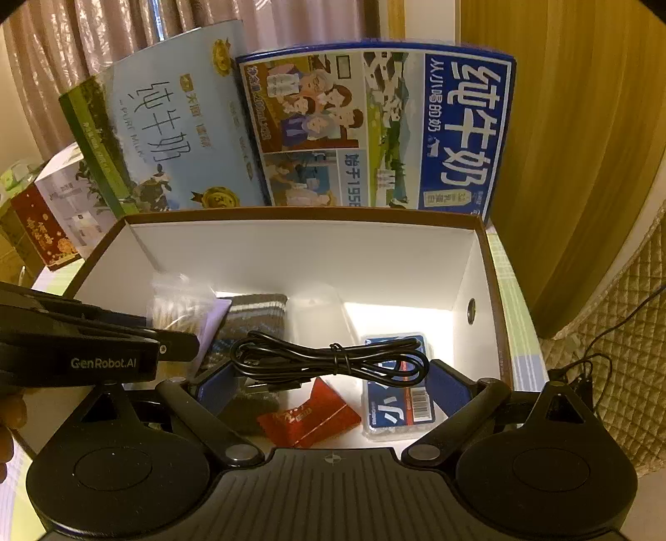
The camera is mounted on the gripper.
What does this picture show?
It shows a black gripper over an open box of small items, with printed cartons standing behind it.
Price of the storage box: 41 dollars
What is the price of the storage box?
41 dollars
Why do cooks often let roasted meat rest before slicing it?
Resting helps the meat keep more of its juices when it is cut.
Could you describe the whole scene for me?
A black gripper is held over an open white box with a brown rim, which has a coiled black cable, a red packet and a few other small items in or above it. Colourful printed cartons stand behind the box on a table with a pale checked cover. A shiny curtain and a yellowish wood-look panel are in the background.
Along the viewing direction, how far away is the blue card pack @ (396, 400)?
216 mm
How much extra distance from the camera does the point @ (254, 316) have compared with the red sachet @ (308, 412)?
66 mm
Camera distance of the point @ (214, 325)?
282 mm
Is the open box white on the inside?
Yes, it is.
